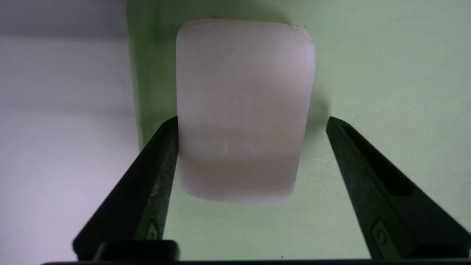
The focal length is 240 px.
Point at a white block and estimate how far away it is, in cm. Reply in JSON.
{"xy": [245, 59], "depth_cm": 9.6}
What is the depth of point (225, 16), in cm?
11.9
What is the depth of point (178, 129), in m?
0.113
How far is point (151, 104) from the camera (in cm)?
13.7
